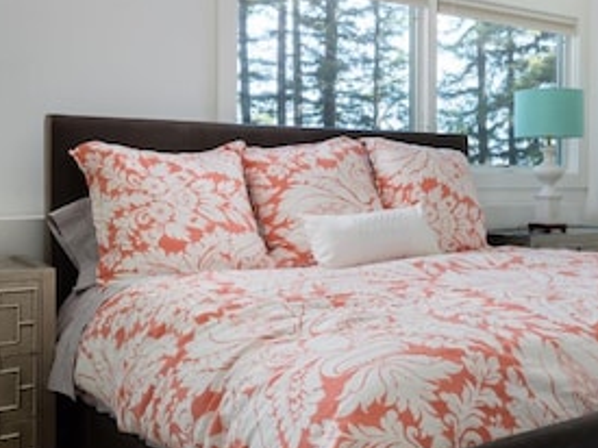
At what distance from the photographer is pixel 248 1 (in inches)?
128

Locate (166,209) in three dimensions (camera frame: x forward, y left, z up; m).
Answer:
(2.42, 0.39, 0.05)

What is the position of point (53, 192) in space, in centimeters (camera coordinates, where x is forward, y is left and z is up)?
(271, 79, 11)

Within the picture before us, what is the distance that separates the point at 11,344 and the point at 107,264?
1.06 ft

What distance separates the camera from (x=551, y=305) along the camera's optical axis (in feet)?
5.39

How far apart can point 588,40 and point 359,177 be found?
2122 millimetres

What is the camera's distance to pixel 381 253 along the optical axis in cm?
251

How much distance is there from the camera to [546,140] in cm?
384

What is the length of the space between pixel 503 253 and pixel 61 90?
165 centimetres

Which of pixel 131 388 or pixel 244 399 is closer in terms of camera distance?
pixel 244 399

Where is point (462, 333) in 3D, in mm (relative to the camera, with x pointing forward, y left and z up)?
(1368, -289, -193)

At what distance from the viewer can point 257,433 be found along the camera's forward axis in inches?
51.6

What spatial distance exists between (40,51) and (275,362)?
185cm

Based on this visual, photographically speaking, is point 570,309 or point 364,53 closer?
point 570,309

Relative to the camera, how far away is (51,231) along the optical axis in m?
2.71

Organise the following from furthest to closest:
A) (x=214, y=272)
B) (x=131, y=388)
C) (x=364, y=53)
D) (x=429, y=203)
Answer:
(x=364, y=53)
(x=429, y=203)
(x=214, y=272)
(x=131, y=388)

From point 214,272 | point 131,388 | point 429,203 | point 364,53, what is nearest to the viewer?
point 131,388

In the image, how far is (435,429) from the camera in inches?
45.9

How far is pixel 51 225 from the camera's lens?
2694 mm

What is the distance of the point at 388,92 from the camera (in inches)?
144

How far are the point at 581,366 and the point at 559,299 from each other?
1.27ft

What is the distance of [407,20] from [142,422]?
2.53 meters

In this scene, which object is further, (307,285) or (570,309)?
(307,285)
